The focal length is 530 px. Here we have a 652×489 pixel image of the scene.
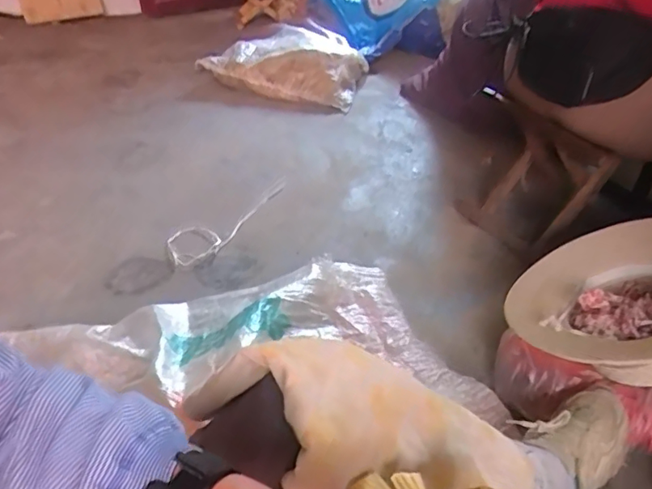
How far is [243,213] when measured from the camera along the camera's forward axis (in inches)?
45.84

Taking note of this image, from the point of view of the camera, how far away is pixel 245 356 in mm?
390

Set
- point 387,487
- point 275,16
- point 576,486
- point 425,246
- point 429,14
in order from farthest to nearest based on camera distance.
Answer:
point 275,16 → point 429,14 → point 425,246 → point 576,486 → point 387,487

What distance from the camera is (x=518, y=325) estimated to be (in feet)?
2.41

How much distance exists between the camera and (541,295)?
0.80 meters

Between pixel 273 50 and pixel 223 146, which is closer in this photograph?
pixel 223 146

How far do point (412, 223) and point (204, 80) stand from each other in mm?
987

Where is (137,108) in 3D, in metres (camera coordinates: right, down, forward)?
(-0.579, -0.417, 1.637)

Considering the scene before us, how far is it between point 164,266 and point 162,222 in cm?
14.4

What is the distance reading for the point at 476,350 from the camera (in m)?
0.90

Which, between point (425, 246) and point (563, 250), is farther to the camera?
point (425, 246)

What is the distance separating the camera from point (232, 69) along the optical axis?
1.72 metres

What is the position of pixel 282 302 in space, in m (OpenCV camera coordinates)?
(-0.068, 0.091, 0.836)

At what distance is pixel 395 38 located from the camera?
2086mm

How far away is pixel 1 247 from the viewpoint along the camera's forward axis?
1.09 metres

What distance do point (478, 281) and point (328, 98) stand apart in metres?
0.87

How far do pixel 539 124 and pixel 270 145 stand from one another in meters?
0.76

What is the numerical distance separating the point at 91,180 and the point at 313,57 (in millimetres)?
786

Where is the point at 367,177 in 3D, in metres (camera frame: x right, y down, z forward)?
(0.105, -0.168, 1.343)

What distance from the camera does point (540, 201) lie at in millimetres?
1235

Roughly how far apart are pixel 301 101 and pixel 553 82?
927 millimetres

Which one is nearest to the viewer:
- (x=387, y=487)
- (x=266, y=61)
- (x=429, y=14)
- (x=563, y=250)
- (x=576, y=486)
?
(x=387, y=487)

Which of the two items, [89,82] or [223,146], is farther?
[89,82]
